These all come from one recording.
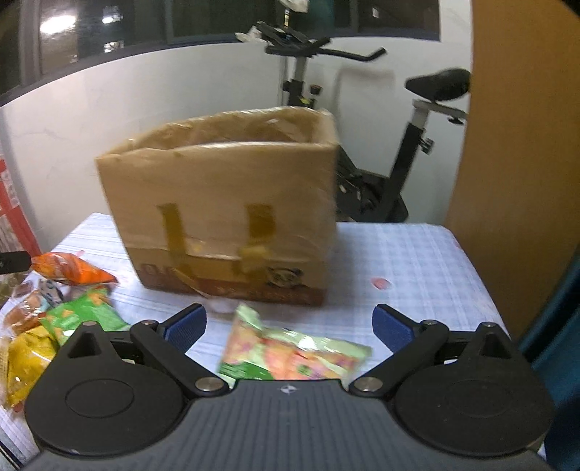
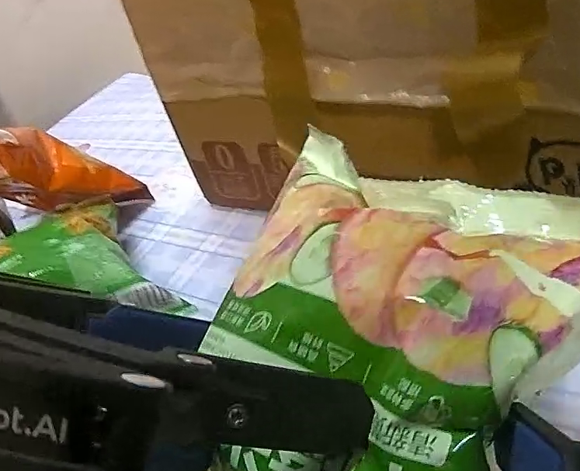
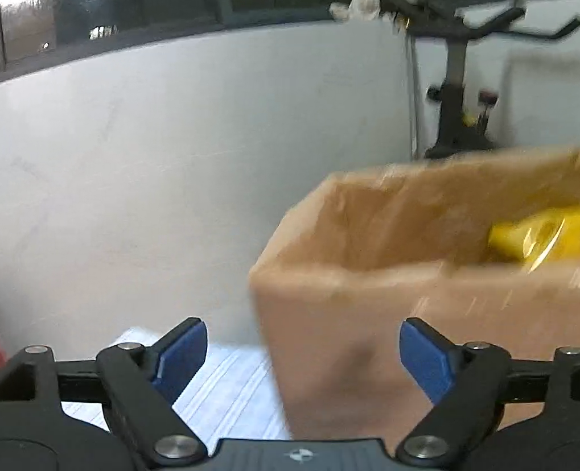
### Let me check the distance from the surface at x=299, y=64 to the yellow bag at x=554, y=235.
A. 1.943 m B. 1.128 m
B.

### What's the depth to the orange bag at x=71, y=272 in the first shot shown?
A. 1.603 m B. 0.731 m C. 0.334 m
C.

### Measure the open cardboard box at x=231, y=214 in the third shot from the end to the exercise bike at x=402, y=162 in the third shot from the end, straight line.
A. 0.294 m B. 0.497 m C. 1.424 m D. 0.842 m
D.

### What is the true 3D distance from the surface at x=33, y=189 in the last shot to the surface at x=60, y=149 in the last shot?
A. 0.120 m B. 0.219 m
A.

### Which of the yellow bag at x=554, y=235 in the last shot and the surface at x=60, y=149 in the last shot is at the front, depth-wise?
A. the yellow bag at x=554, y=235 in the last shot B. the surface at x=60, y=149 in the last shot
A.

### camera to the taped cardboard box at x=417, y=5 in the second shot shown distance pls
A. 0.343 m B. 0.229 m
B.

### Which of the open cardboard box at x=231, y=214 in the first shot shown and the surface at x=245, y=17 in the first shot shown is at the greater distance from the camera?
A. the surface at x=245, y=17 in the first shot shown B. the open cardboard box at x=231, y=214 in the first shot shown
A.

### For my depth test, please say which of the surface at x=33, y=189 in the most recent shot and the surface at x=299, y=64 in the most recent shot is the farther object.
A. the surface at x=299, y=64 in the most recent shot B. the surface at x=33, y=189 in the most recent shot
A.

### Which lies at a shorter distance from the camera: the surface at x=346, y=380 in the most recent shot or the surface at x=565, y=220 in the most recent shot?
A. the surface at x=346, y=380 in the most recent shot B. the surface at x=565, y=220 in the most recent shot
A.

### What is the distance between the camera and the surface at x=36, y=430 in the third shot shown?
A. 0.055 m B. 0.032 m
A.

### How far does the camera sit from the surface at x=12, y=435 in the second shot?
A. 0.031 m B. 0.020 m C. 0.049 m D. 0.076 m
D.

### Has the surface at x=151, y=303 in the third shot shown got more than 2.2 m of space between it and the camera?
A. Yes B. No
B.

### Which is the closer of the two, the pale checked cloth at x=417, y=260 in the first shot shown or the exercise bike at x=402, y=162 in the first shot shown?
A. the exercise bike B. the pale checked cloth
B.

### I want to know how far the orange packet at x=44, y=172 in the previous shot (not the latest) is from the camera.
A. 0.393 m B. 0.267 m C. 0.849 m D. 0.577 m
A.

